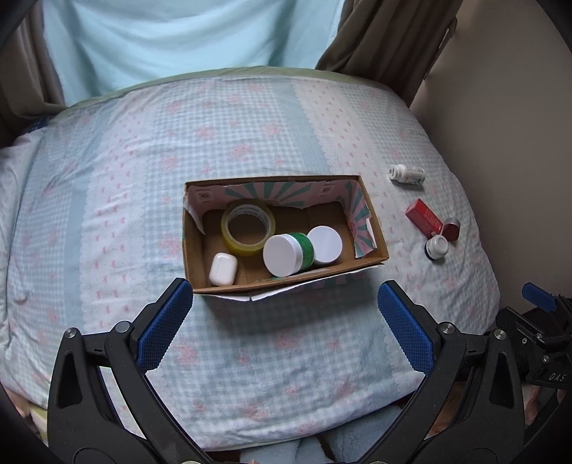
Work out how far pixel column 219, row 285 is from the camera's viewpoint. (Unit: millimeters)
Its depth is about 347 millimeters.
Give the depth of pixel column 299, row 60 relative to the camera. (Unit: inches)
33.6 inches from the camera.
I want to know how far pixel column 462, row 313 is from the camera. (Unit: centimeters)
It's roughly 40.2 centimeters from the lens.
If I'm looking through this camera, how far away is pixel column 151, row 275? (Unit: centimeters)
It's 34.2 centimeters away.
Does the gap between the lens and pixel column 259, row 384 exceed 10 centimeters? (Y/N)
Y
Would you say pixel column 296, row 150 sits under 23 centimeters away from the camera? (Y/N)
N
